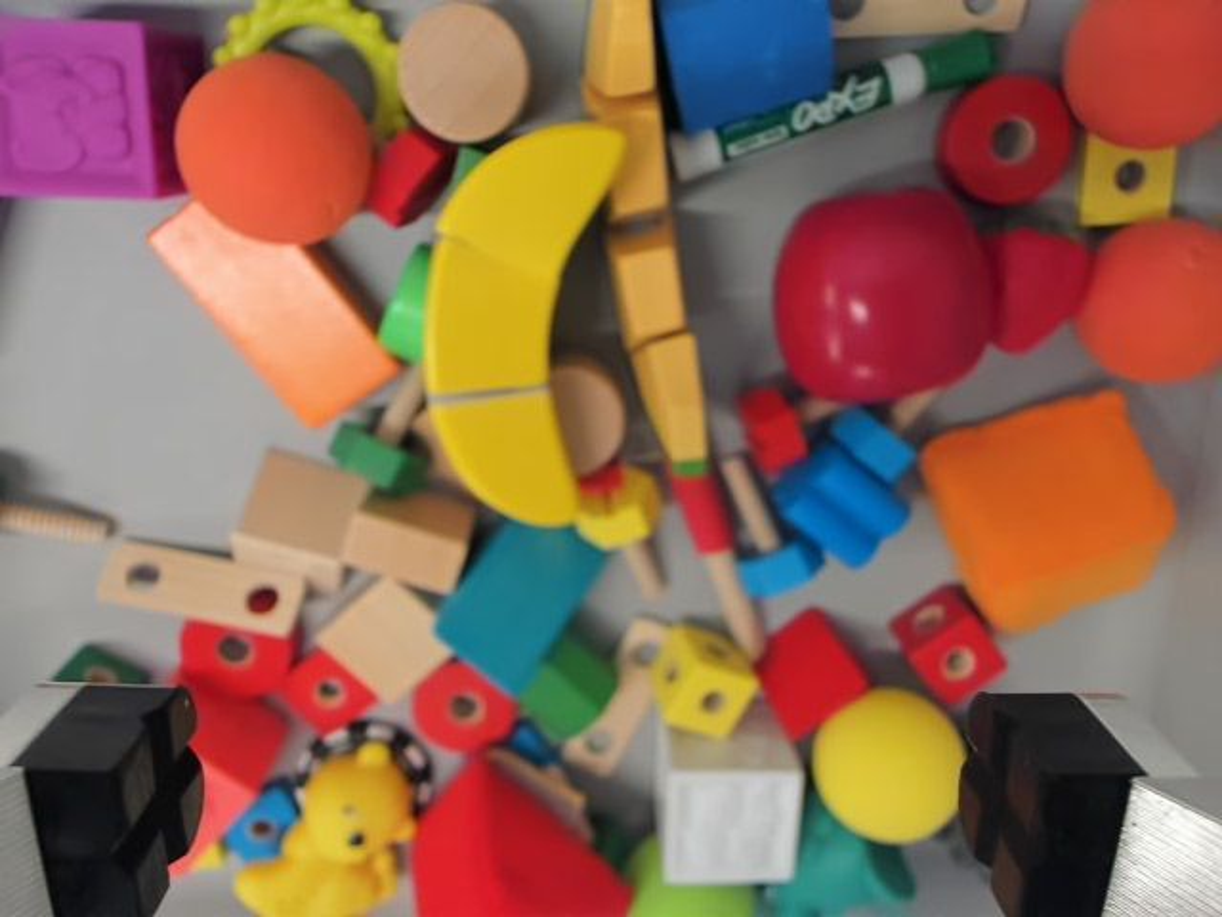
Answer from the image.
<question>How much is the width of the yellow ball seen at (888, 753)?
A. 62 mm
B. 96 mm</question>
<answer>A</answer>
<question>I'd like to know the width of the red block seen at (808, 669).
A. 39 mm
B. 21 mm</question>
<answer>A</answer>
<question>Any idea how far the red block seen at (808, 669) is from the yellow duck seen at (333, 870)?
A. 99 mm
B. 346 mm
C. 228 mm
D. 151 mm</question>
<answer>C</answer>
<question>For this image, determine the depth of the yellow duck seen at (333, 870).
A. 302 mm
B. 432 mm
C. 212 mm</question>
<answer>B</answer>
